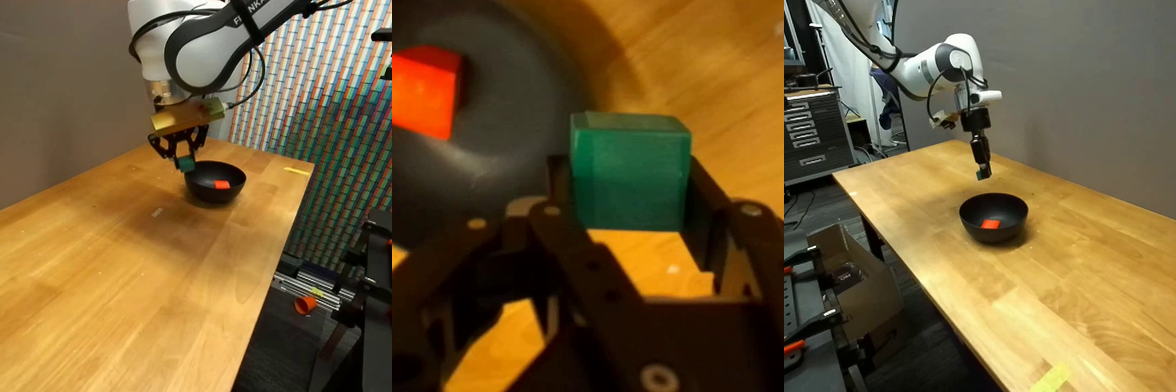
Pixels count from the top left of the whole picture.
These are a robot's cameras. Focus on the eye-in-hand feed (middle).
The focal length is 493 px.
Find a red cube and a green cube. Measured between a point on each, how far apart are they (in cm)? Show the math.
Red cube: pixel (418, 96), depth ≈ 29.0 cm
Green cube: pixel (631, 162), depth ≈ 15.1 cm
Gap across the image ≈ 10.5 cm
Depth gap = 29.0 − 15.1 = 13.9 cm
Total distance = √(gap across the image² + depth gap²) = √(10.5² + 13.9²) = 17.4 cm
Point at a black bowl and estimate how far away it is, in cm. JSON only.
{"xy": [499, 100], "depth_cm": 30.6}
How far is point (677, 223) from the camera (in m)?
0.153
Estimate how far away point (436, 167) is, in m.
0.336
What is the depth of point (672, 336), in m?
0.087
